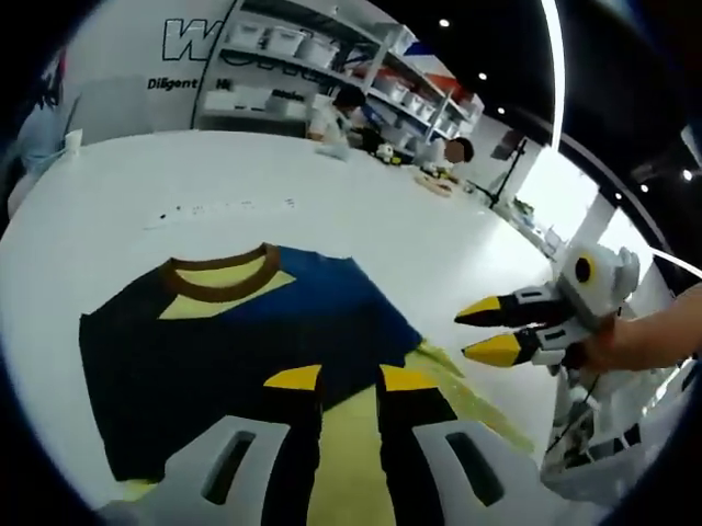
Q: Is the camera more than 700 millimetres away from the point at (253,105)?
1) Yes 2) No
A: 1
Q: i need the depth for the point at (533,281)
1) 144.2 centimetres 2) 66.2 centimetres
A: 2
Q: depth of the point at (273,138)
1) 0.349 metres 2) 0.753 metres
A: 2
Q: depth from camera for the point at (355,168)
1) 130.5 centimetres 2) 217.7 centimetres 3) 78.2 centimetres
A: 3
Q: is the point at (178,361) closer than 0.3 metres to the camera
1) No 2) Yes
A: 2
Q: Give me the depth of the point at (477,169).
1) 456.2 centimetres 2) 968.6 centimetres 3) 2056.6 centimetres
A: 1
